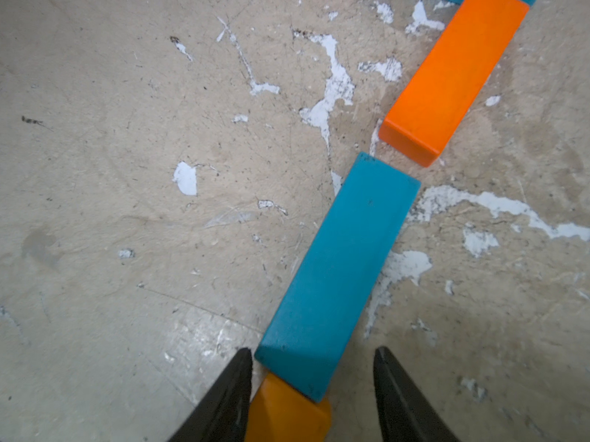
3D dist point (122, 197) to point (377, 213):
12.3 cm
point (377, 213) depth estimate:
10.0 cm
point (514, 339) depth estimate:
10.0 cm
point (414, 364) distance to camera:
10.2 cm
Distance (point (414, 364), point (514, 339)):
4.4 cm
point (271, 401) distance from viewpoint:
9.1 cm
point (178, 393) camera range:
10.9 cm
